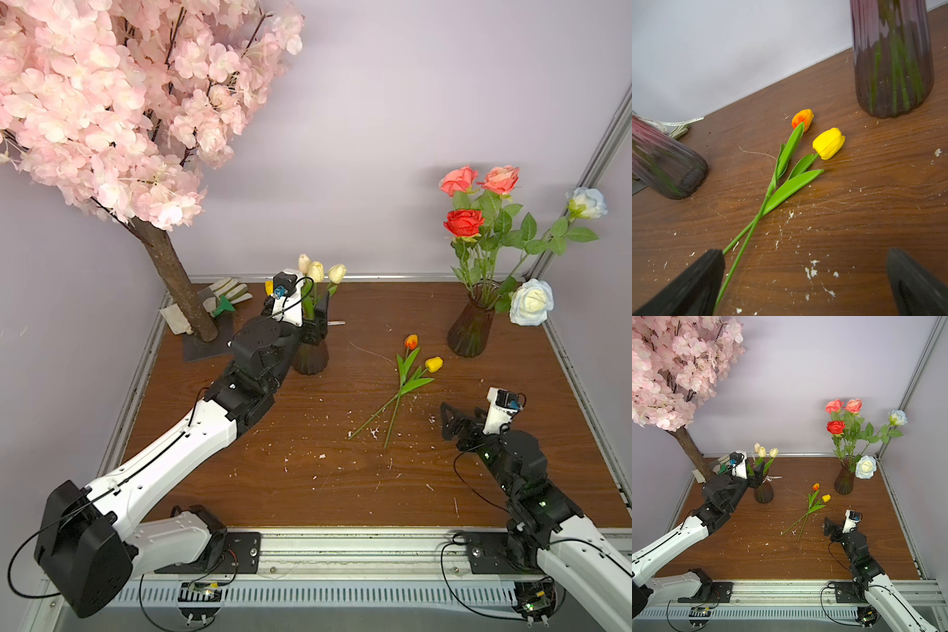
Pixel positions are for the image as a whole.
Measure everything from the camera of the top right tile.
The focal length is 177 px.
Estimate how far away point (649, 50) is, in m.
0.542
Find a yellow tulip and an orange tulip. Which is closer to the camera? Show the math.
Yellow tulip: at (828, 144), depth: about 24.7 cm
Orange tulip: at (802, 120), depth: about 32.3 cm
Depths: 24.7 < 32.3
Closer: yellow tulip
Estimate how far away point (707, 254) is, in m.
0.087
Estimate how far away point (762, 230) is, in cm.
24.5
